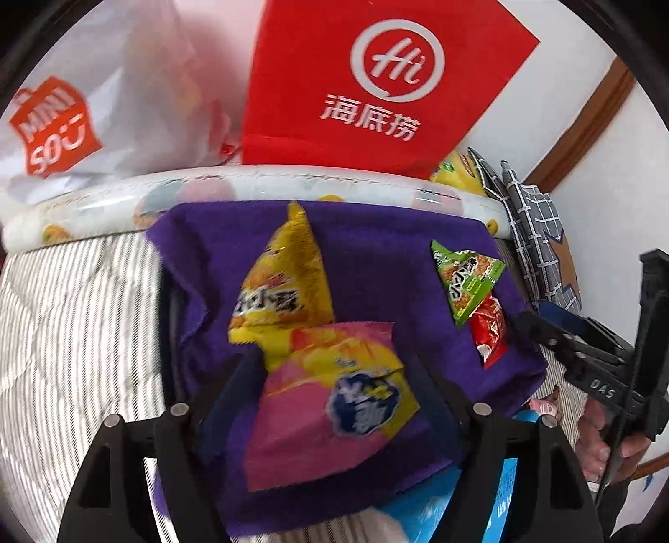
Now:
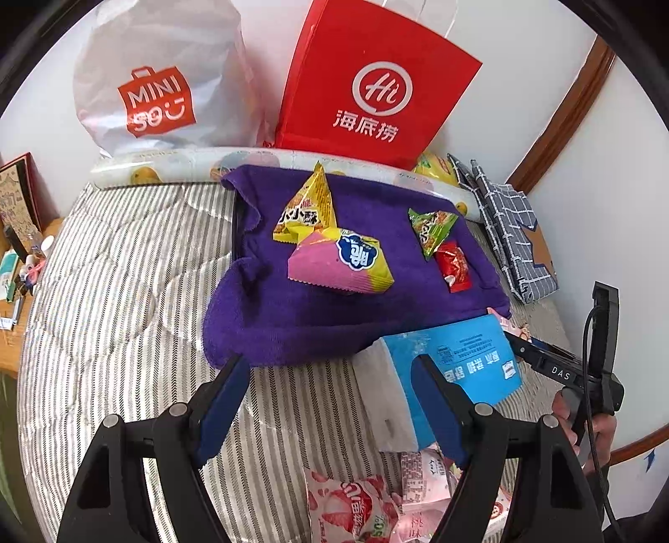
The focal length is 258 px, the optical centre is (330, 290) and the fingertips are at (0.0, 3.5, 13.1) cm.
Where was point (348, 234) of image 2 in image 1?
[350, 369]
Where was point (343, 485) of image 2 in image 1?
out of view
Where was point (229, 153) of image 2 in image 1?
[156, 186]
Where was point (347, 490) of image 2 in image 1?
out of view
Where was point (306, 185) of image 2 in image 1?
[276, 246]
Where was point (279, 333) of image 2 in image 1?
[254, 530]
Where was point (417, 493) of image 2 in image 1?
out of view
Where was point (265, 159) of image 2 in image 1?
[212, 189]
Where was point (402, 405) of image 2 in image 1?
out of view
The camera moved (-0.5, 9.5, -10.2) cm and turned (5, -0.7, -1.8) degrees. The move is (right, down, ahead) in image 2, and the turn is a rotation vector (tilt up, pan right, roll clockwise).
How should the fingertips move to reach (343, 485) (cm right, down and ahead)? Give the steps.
Same point in image 1: out of view, so can't triangulate
Depth by eye ≈ 13.8 cm
Right of the camera ≈ 0.9 cm
Down from the camera ≈ 13.3 cm
From the fingertips = (right, down, depth) - fingertips = (0.9, 13.3, 13.8) - (0.0, 3.5, 13.1) = (0.9, 9.8, 0.7) cm
Would closing now pinch that exact spot? no
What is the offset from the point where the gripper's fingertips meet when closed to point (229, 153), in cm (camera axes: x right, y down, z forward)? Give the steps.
Same point in image 1: (156, 186)
Lens distortion: too large to triangulate
Depth by eye ≈ 25.6 cm
Right of the camera ≈ -11.9 cm
Down from the camera ≈ -16.2 cm
From the fingertips = (right, down, depth) - fingertips = (-11.9, -16.2, 25.6) - (0.0, 3.5, 13.1) = (-11.9, -19.7, 12.5) cm
Would closing now pinch that exact spot? no
